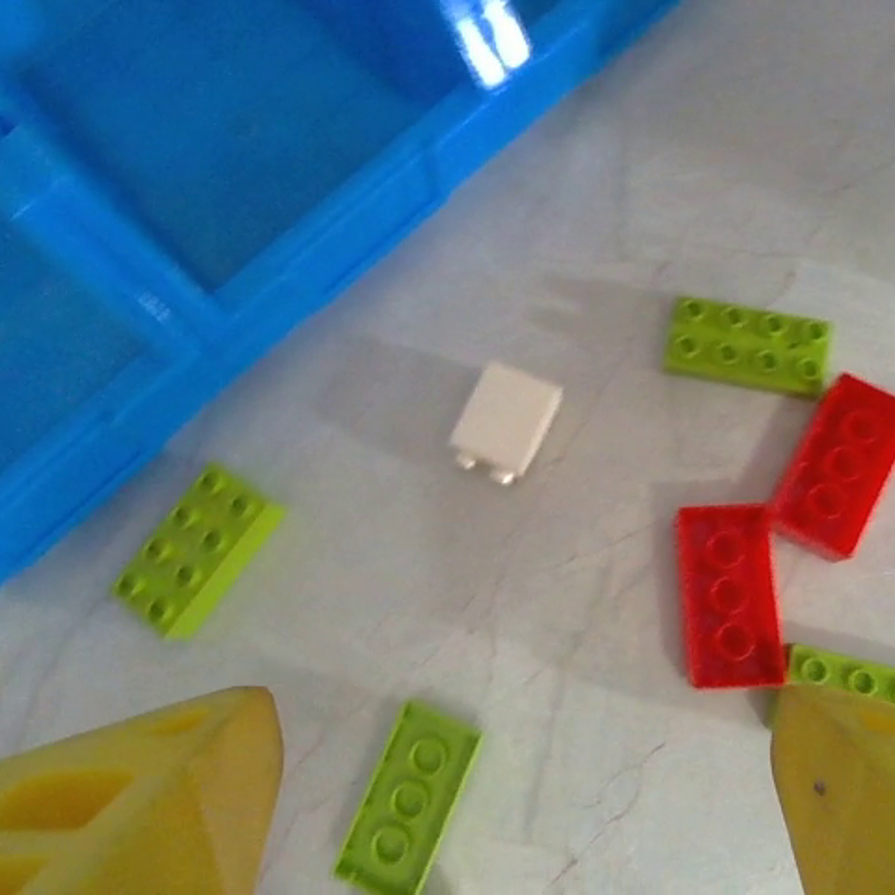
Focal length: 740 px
If the camera were level and pointing due north, would the red lego located at [726, 567] be toward the west or east?
Answer: East
Suppose the picture is drawn on a screen starting at its bottom row. Which shows up first, the red lego located at [726, 567] or the green brick located at [399, 828]?
Answer: The green brick
Suppose a coordinate system puts the lime brick located at [726, 344] at a lower x than the green brick located at [399, 828]. Toward which image side, left or right, does x increase?
Answer: Left
Which side of the lime brick located at [726, 344] is the green brick located at [399, 828] not on, left or right?
Answer: Right
